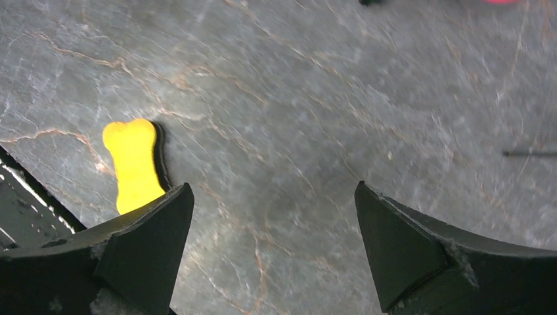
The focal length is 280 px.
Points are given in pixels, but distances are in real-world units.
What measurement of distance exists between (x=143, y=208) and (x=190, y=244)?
0.138 m

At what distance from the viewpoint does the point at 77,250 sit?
64mm

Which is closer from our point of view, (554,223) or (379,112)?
(379,112)

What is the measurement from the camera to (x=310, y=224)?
0.786 ft

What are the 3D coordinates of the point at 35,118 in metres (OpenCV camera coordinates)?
(-0.184, -0.031, 0.214)

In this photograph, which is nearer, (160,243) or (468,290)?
(468,290)

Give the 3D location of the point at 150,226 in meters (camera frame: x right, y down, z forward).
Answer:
(-0.043, 0.023, 0.097)

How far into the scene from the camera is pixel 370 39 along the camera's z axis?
8.94 inches

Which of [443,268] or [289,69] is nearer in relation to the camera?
[443,268]

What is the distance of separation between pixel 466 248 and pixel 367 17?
20.8 cm

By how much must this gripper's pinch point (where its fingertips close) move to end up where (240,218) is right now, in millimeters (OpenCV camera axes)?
(-29, 32, 85)

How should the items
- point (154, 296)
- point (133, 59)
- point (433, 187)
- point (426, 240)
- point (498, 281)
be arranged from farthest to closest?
point (433, 187)
point (133, 59)
point (154, 296)
point (426, 240)
point (498, 281)

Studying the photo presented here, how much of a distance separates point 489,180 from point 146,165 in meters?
0.286

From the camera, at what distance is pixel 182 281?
0.775ft

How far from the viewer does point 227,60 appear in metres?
0.220

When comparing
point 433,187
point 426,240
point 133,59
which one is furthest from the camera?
point 433,187

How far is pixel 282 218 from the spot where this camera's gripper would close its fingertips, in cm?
9.4

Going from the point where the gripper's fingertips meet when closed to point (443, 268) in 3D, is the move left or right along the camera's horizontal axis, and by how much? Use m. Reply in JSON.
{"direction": "right", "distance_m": 0.044}

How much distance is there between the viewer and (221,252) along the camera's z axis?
0.775ft

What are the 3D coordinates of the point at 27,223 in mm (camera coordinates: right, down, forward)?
(-196, 51, 221)

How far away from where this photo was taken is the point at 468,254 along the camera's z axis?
0.063 metres

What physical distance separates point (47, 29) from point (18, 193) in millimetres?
127

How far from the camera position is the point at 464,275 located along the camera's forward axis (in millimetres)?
64

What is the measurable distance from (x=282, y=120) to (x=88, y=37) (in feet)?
0.520

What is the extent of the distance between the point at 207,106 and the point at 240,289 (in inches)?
6.12

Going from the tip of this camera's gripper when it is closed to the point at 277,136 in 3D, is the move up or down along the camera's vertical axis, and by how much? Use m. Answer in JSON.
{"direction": "up", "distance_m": 0.034}

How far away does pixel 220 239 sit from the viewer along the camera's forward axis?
0.770 ft
